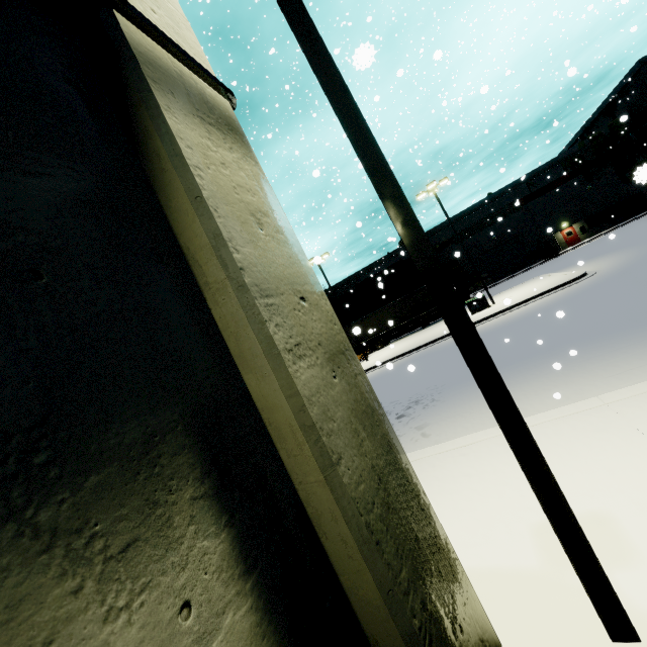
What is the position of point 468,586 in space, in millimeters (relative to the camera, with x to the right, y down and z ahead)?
(954, 1731, 2127)

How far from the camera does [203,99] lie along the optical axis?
2.04 metres

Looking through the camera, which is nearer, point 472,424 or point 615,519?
point 615,519

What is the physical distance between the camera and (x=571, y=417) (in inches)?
212

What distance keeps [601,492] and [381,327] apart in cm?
3201

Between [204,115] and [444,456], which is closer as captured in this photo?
[204,115]

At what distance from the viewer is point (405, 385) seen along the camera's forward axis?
14.1 m

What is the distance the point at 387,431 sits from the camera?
84.7 inches

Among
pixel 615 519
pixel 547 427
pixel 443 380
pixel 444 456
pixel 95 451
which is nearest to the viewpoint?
pixel 95 451

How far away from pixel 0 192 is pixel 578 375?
9337 millimetres

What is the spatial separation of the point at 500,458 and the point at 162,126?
19.7ft

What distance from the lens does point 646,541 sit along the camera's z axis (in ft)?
9.62

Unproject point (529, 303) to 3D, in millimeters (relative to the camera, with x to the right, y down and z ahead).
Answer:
(11834, -1134, 18609)

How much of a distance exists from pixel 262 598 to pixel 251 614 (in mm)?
61

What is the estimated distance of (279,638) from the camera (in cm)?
109

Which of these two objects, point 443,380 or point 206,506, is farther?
point 443,380

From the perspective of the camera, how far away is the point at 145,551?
87 centimetres

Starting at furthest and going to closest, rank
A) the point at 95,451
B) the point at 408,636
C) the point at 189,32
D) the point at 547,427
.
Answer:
the point at 547,427
the point at 189,32
the point at 408,636
the point at 95,451

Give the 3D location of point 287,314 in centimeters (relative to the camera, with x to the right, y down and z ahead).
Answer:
(-19, -5, 170)

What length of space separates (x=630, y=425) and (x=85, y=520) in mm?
6192

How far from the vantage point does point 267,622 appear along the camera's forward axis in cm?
108

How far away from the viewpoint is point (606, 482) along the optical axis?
3.76 m

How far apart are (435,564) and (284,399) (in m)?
1.38
